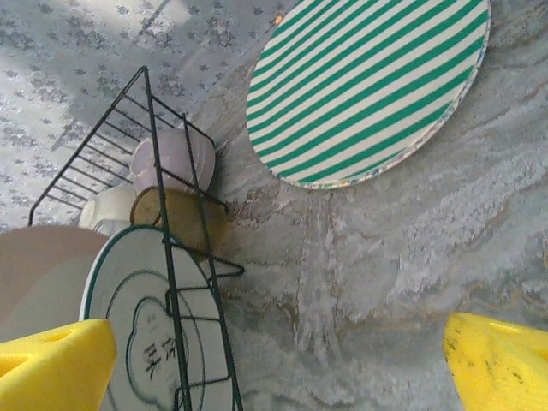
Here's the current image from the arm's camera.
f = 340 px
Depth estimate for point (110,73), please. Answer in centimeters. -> I'd say 48.4 centimeters.
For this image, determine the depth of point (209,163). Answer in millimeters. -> Close to 397 millimeters.
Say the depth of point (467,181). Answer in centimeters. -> It's roughly 24.3 centimeters from the lens.
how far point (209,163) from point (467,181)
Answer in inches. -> That's roughly 10.6 inches.
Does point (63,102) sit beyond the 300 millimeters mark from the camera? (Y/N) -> Y.
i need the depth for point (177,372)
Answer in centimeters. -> Close to 26.2 centimeters.
